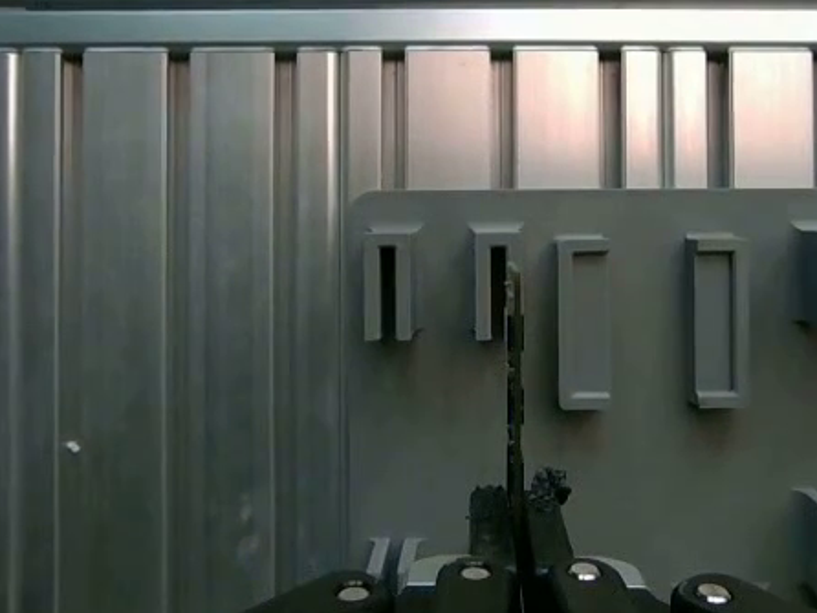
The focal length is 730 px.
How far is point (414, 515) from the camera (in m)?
0.256
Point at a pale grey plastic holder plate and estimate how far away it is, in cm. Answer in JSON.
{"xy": [687, 401], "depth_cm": 25.6}
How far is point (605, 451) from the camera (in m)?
0.256
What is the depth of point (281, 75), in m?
0.264
